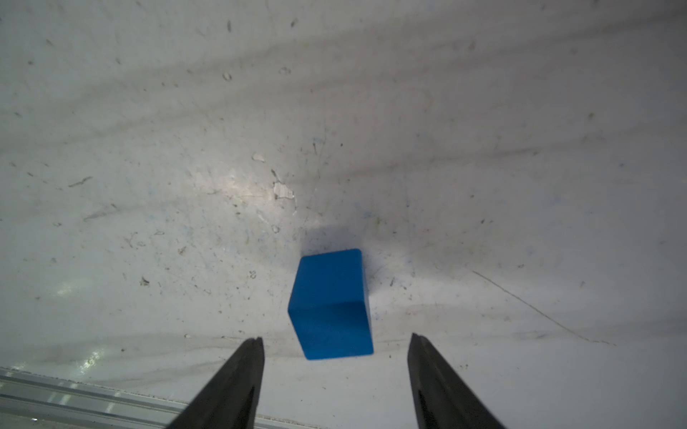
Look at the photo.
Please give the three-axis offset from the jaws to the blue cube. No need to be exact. left 0 cm / up 2 cm / forward 0 cm
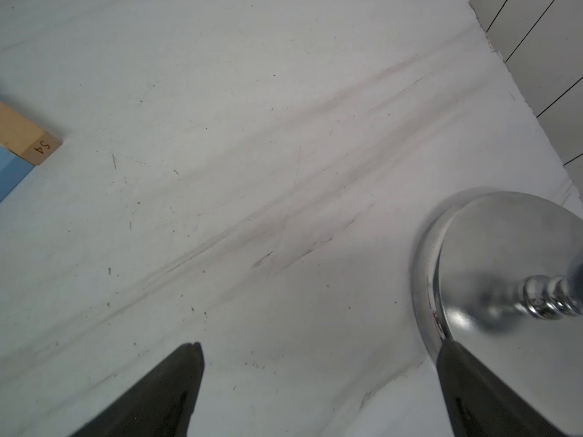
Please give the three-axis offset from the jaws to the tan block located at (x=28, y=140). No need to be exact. left 22 cm / up 5 cm / forward 13 cm
